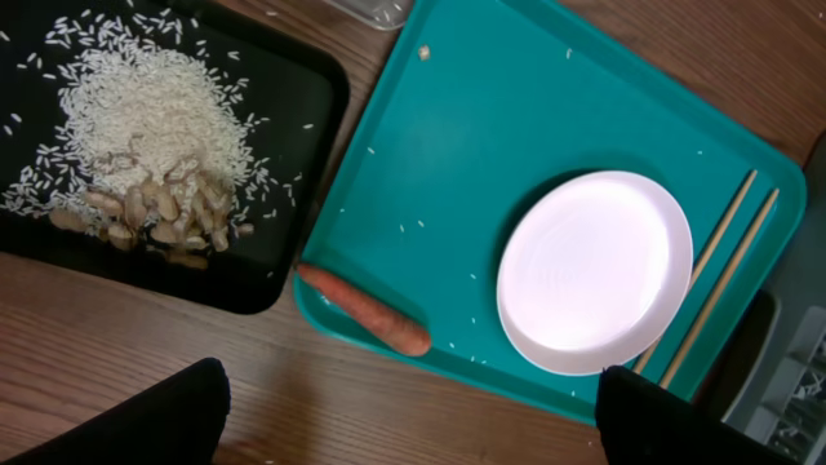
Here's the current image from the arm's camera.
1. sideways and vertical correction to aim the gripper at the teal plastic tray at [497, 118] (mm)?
65 millimetres right, 9 millimetres up
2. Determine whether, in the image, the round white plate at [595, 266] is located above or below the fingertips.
above
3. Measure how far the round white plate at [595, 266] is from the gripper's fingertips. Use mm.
324 millimetres
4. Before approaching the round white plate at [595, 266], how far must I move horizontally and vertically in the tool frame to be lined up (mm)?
162 millimetres right, 119 millimetres down
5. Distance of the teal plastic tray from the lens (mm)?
327 millimetres
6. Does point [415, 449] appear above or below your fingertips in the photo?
below
